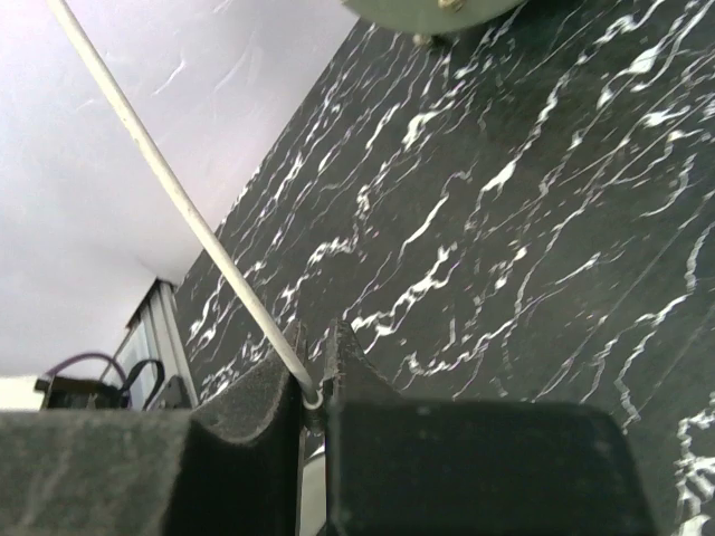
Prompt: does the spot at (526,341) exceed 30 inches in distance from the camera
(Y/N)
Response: N

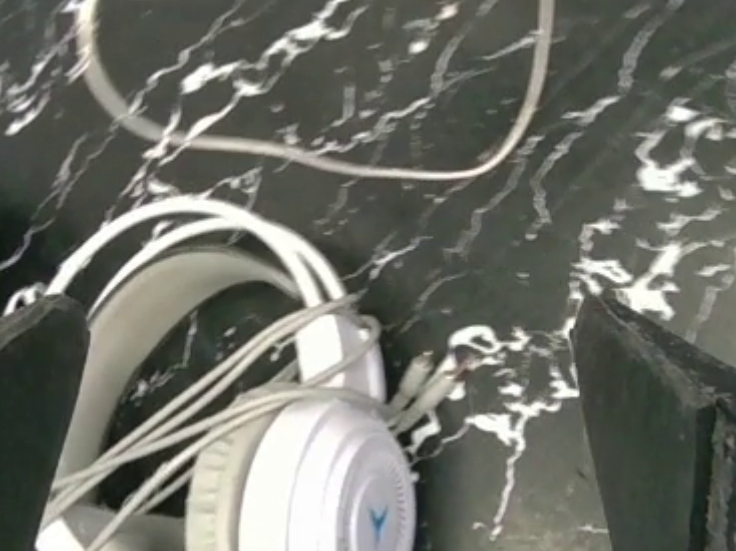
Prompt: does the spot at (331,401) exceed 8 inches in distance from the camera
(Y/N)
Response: Y

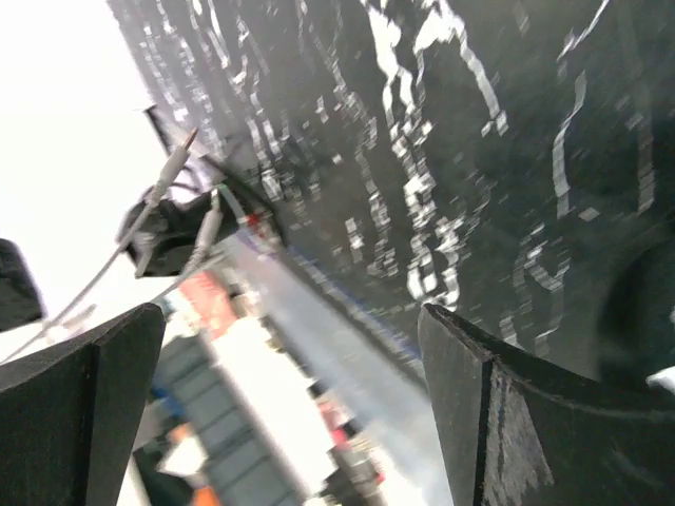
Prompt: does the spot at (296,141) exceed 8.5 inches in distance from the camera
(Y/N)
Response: Y

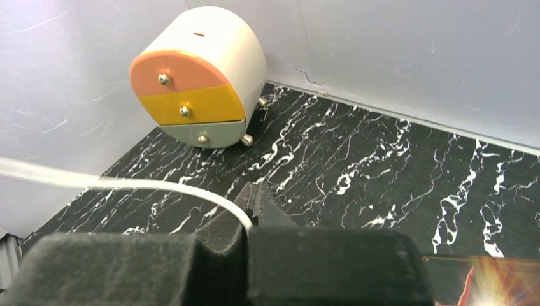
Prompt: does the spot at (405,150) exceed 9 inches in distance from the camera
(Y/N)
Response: Y

